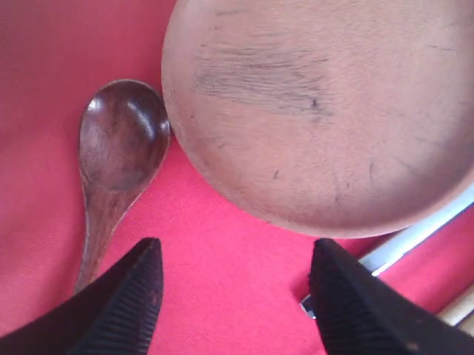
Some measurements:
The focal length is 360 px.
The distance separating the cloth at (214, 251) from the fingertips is 4.6 centimetres.
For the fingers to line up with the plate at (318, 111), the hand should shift 3.7 centimetres right.
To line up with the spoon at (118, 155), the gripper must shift left.
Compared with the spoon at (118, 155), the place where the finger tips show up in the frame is lower.
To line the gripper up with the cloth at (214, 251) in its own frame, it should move 1.1 centimetres left and 2.2 centimetres down.
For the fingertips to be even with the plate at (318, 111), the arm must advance 6.4 centimetres.
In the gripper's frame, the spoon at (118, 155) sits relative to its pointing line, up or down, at 1.9 centimetres up.
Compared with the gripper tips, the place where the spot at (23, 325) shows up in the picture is lower.
